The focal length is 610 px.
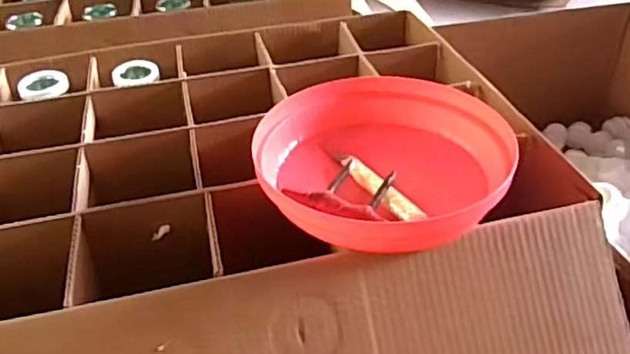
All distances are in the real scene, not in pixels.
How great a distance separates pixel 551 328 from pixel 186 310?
1.000 ft

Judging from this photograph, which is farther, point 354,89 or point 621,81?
point 621,81

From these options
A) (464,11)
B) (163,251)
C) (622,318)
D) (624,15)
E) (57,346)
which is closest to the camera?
(57,346)

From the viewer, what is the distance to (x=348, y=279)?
19.36 inches

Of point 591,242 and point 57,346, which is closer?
point 57,346

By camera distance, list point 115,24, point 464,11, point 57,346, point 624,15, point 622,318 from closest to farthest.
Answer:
point 57,346 < point 622,318 < point 115,24 < point 624,15 < point 464,11

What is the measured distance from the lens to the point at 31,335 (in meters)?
0.464

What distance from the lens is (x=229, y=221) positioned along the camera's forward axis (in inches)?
23.58

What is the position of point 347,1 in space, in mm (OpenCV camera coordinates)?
(52, -276, 966)

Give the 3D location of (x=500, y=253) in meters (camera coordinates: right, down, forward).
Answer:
(0.157, 0.065, 0.516)

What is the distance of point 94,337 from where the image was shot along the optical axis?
46.8 centimetres

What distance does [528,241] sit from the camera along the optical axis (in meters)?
0.522

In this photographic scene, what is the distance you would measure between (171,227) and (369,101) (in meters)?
0.241

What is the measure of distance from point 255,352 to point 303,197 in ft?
0.438

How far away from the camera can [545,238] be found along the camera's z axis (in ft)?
1.724

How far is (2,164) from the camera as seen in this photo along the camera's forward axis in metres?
0.638

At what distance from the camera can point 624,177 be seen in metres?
0.857

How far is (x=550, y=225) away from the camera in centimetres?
52.6

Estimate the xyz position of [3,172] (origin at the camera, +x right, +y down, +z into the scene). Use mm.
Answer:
(-324, -4, 638)

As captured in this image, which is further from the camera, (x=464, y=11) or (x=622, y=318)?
(x=464, y=11)

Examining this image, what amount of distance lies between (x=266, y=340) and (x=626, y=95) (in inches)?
37.69

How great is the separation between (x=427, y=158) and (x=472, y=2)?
1.985m

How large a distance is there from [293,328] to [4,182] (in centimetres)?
36.3
